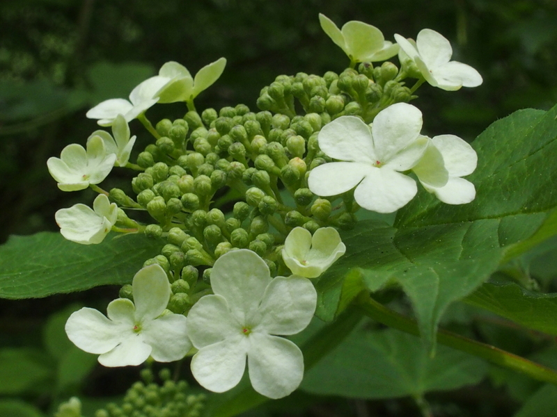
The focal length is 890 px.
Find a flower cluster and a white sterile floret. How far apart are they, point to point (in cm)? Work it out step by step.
Flower cluster: pixel (270, 195), depth ≈ 12.9 cm
White sterile floret: pixel (250, 326), depth ≈ 11.4 cm
Offset in the image plane ≈ 1.7 cm
Depth offset = 12.9 − 11.4 = 1.5 cm
Total distance = √(offset in the image plane² + depth offset²) = √(1.7² + 1.5²) = 2.3 cm
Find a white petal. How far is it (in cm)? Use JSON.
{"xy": [240, 281], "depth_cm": 11.4}
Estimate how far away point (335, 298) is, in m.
0.11
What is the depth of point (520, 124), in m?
0.13
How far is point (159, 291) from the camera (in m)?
0.12
